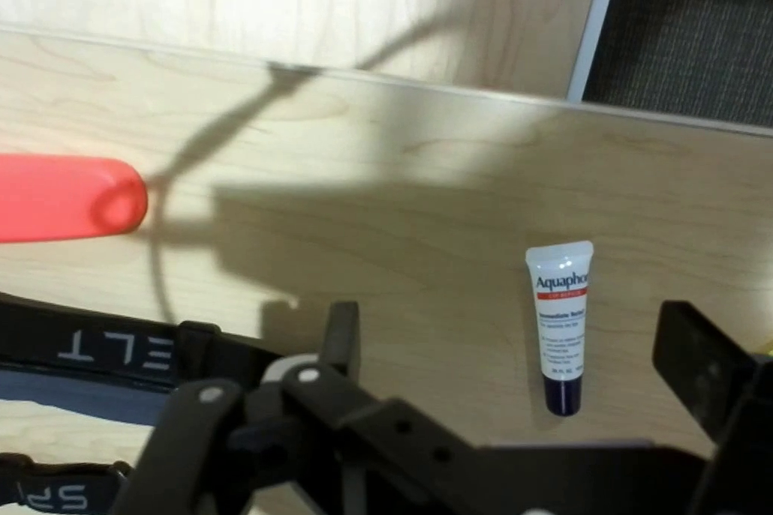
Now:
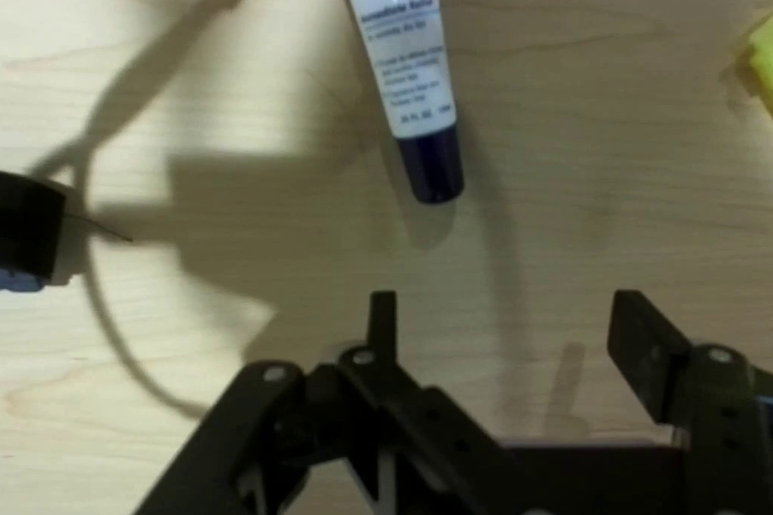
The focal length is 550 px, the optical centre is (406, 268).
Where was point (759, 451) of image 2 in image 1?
on the gripper
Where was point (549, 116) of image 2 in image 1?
[638, 370]
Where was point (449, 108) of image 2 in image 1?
[580, 368]
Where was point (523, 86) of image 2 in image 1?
[624, 352]
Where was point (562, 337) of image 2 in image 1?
hidden
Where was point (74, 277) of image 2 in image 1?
hidden
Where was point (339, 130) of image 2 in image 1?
[504, 358]
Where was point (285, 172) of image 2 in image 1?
[464, 375]
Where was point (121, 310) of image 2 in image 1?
hidden
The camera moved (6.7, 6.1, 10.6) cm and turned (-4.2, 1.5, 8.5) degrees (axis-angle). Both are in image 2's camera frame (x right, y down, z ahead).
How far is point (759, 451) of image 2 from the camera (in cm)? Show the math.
Match in image 1: it moves with the camera, so can't triangulate
Depth ≈ 8.6 cm
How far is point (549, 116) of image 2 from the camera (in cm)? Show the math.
Match in image 1: (638, 370)
Lens distortion: small
Without the rotation = (638, 370) rotated by (4.2, -1.5, -8.5) degrees = (629, 295)
Parallax in y = 295 - 116 = 179 px
Pixels from centre = 295 - 268 = 27 px
Depth = (focal length × move down - pixels from centre × move ahead) / parallax = (550 × 6.1 - 27 × 10.6) / 179 = (3355 - 286.2) / 179 = 3068.8 / 179 = 17.1 cm
